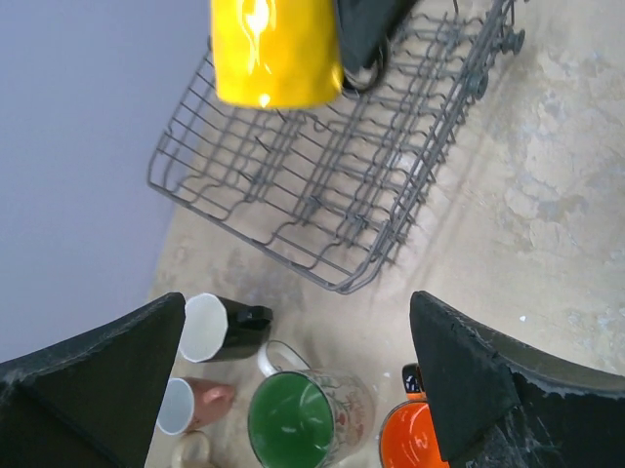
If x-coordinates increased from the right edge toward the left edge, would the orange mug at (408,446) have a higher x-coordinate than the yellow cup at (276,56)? No.
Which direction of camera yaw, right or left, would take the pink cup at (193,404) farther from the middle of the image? Right.
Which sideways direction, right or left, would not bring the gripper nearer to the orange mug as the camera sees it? Left.
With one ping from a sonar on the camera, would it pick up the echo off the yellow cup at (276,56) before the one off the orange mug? Yes.
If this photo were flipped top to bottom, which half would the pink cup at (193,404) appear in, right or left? Left.
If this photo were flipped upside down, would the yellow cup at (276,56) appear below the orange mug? Yes.
